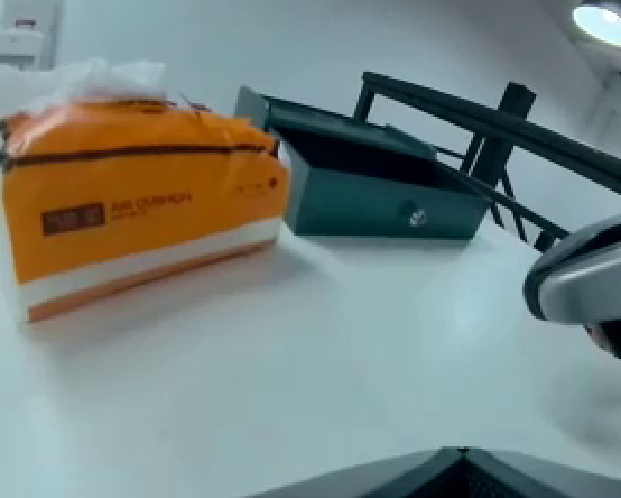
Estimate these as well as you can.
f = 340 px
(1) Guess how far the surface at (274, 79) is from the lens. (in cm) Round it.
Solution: The camera is 271 centimetres from the surface at (274, 79).
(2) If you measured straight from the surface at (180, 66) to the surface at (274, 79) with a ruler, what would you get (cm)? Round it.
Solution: Looks like 70 centimetres.
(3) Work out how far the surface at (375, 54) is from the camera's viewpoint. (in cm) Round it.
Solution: Maybe 274 centimetres.
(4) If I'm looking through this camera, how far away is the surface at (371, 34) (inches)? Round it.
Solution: 105 inches from the camera.
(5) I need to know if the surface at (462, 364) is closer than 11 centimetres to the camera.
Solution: Nope.
